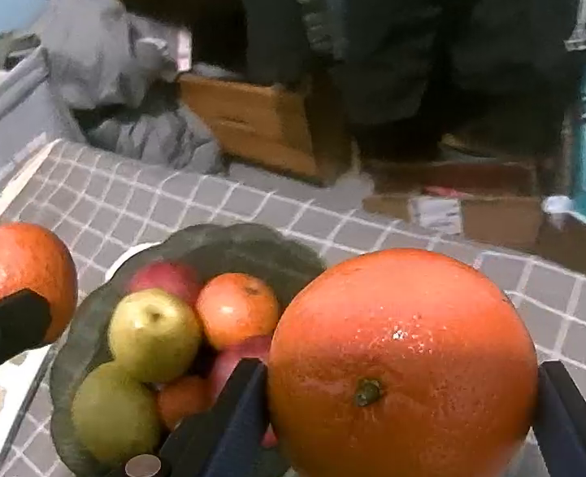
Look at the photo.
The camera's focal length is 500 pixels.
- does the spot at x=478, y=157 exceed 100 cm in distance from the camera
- no
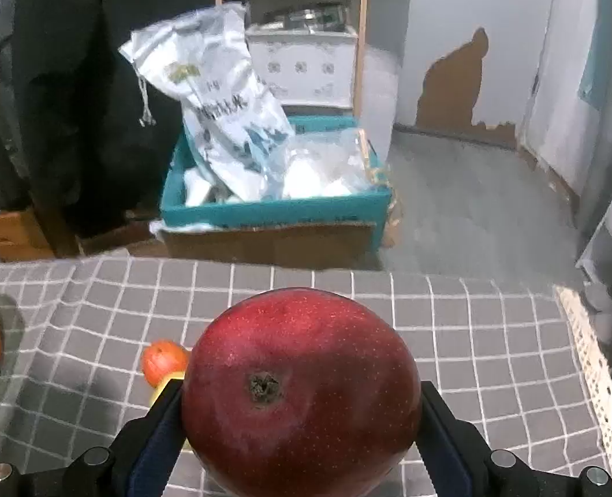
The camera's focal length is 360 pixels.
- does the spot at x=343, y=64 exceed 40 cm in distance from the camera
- yes
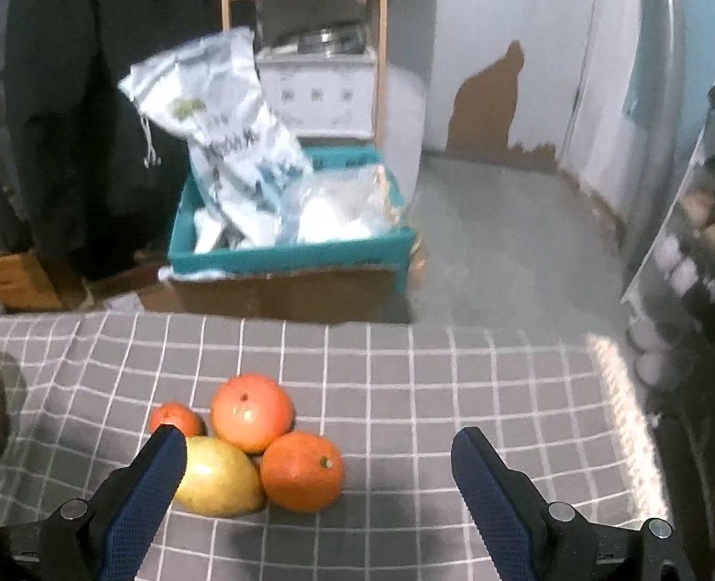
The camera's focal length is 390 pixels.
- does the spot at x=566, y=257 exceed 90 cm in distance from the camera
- yes
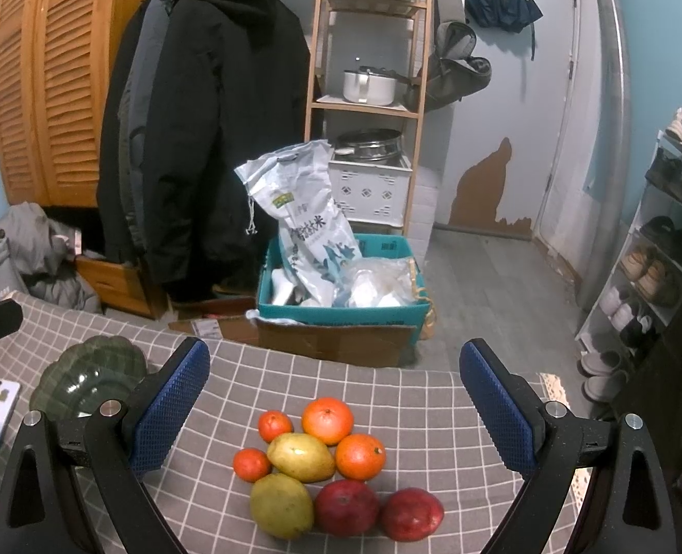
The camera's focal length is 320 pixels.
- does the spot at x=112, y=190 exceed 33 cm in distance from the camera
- yes
